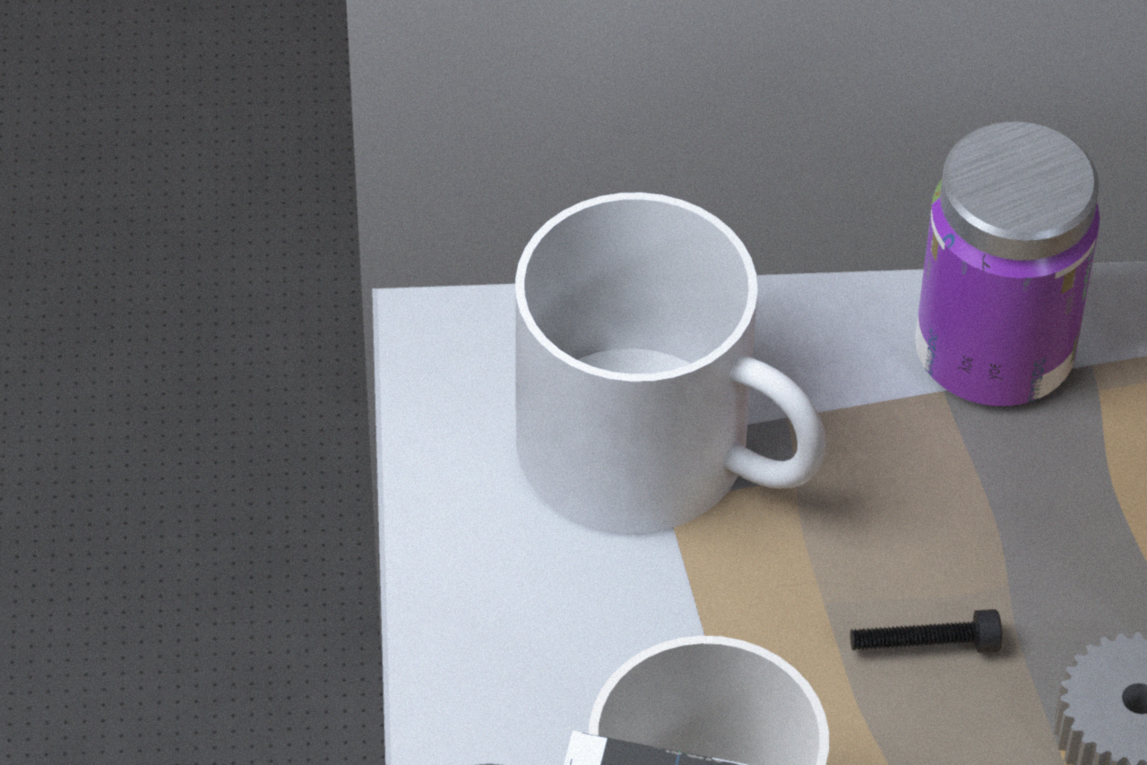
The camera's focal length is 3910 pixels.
- depth at the jar at pixel 1007,263 (centimeters): 138
- the bolt at pixel 939,633–the mug at pixel 640,319 distance (centimeters): 17
- the mug at pixel 640,319 z-depth (centimeters): 145
- foreground pick, the point at 745,240 vs the bolt at pixel 939,633: bolt at pixel 939,633
- nearer to lens (the point at 542,222 / the point at 993,263): point at 993,263
- depth order the point at 16,219 vs the point at 901,178 - farther: point at 16,219
